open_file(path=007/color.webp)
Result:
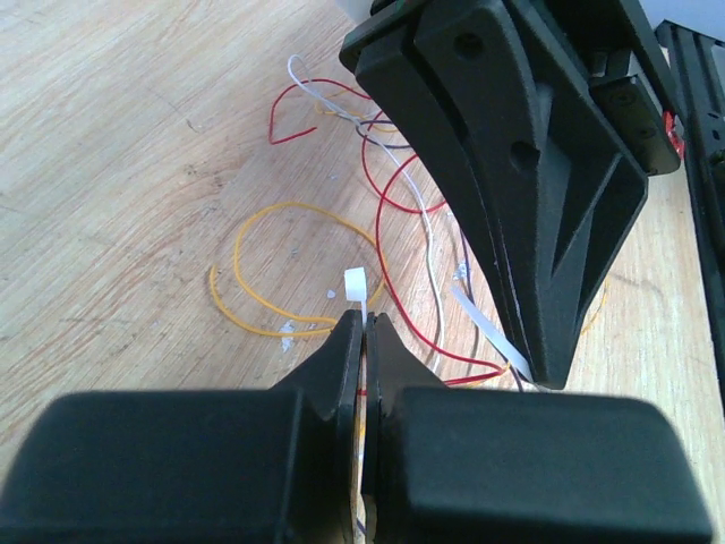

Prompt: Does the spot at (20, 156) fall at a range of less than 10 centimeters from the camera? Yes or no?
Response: No.

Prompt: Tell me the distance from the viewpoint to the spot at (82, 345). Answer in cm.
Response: 20.9 centimeters.

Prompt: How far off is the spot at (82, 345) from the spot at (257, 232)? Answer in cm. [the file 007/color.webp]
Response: 10.8 centimeters.

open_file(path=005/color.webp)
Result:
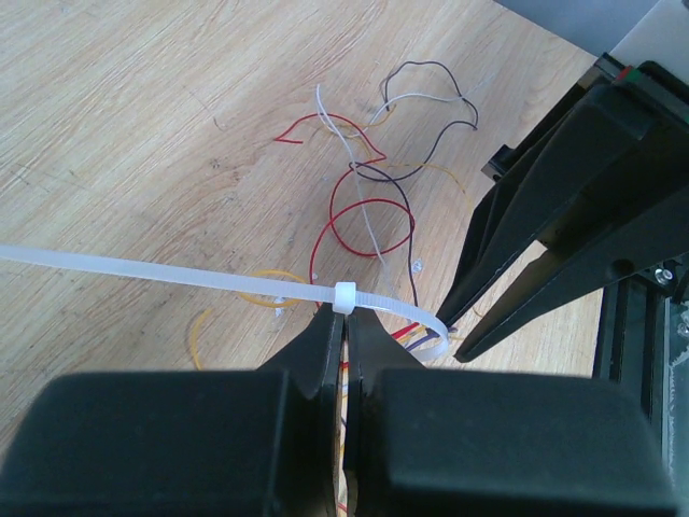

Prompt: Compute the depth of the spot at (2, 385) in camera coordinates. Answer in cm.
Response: 24.0 centimeters.

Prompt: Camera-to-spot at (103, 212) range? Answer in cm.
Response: 30.1 centimeters.

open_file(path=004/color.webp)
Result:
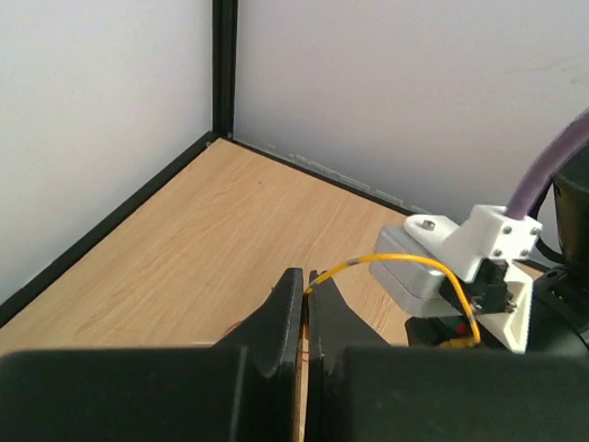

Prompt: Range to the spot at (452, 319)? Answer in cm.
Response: 20.7 centimeters.

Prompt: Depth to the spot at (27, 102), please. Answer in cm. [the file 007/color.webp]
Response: 28.9 centimeters.

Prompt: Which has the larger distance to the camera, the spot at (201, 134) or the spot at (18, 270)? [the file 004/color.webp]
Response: The spot at (201, 134).

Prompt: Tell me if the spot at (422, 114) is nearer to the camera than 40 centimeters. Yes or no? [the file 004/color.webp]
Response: No.

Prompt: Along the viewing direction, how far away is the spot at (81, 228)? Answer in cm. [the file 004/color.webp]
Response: 60.3 centimeters.

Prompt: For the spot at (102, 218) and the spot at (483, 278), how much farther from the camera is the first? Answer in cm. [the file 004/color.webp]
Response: 46.0 centimeters.

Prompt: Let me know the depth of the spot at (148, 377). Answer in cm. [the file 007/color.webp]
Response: 20.7 centimeters.

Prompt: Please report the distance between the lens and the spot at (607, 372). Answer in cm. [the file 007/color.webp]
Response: 25.7 centimeters.

